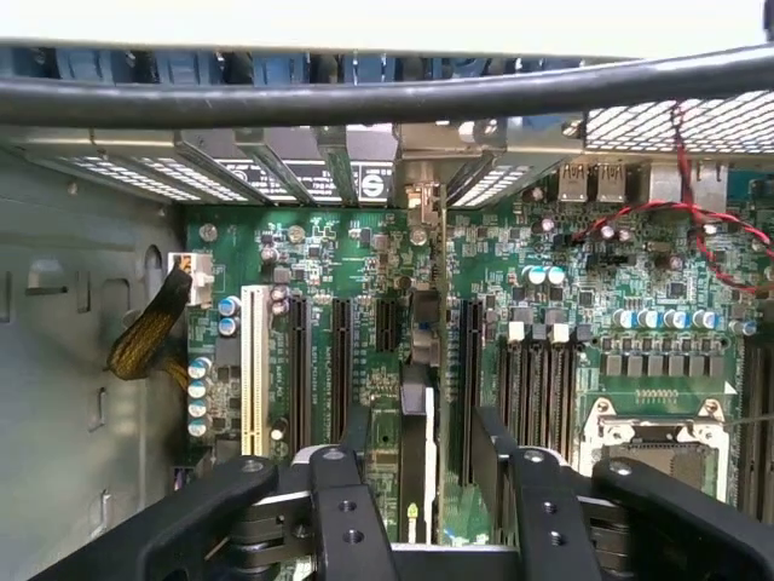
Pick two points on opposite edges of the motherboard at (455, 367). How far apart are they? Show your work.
Physical size ≈ 27.6 cm
Edges: (190, 384), (755, 348)
Size in pixels = √((755 − 190)² + (384 − 348)²) = 566 px
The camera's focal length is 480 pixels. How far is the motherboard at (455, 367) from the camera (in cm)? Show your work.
Distance = focal length × physical size / size in pixels = 480 × 27.6 / 566 = 23.4 cm
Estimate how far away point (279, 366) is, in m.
0.23
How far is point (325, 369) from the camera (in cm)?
23.0
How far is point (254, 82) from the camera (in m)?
0.10
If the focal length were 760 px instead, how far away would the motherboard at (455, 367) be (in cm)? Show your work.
Distance = focal length × physical size / size in pixels = 760 × 27.6 / 566 = 37.1 cm
